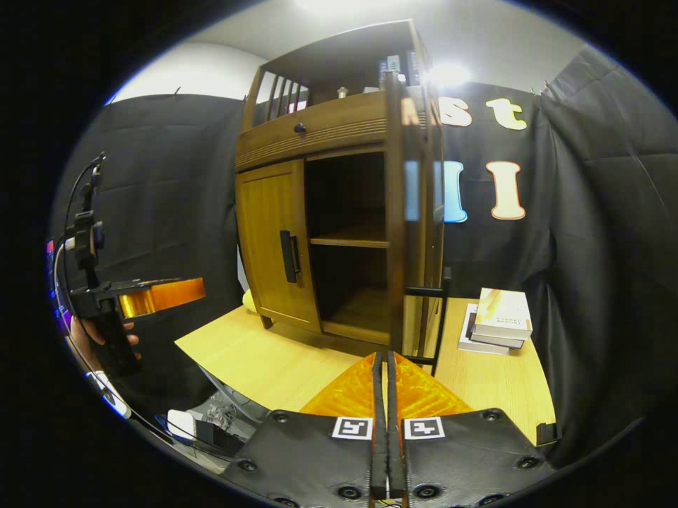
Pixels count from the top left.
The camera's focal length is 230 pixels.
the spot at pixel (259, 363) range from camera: 56.4 centimetres
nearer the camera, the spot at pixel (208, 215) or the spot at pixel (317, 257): The spot at pixel (317, 257)
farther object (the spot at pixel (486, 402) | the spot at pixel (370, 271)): The spot at pixel (370, 271)
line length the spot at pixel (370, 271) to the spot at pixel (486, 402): 63.5 centimetres
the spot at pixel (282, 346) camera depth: 64.8 centimetres
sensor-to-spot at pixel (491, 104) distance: 69.3 centimetres
